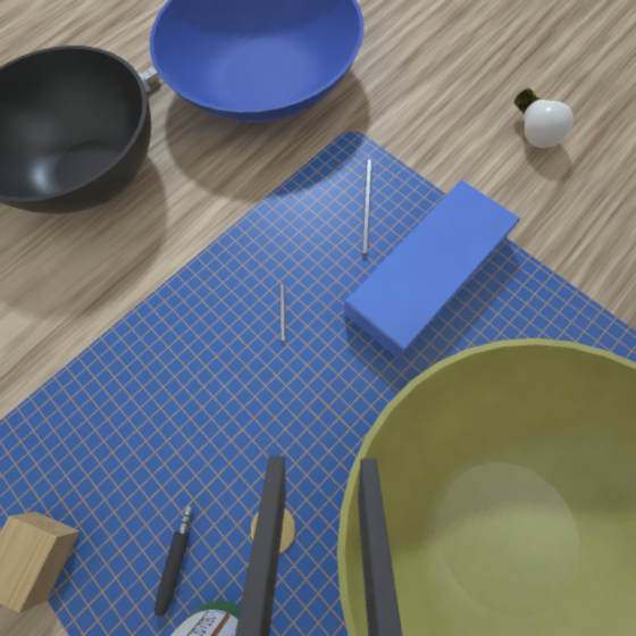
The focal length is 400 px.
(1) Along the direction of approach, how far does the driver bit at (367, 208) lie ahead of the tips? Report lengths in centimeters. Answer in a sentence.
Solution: Ignoring sideways offset, the driver bit at (367, 208) is ahead of the fingertips along the gripper's pointing direction by 21.1 centimeters.
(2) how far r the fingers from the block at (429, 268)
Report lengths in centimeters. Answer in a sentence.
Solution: Right now, the block at (429, 268) is 17.0 centimeters from the gripper tips.
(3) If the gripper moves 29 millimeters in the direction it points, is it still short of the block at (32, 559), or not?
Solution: yes
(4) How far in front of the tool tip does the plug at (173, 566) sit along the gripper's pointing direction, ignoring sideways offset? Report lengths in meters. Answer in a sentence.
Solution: For the fingertips to be even with the plug at (173, 566), the arm must advance 0.057 meters.
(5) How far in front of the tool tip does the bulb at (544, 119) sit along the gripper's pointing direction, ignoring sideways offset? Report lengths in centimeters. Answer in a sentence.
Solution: Measured along the approach axis, the fingertips are short of the bulb at (544, 119) by 23.4 centimeters.
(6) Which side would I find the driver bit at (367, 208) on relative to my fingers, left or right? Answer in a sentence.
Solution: From the hand's current position, the driver bit at (367, 208) is to the right.
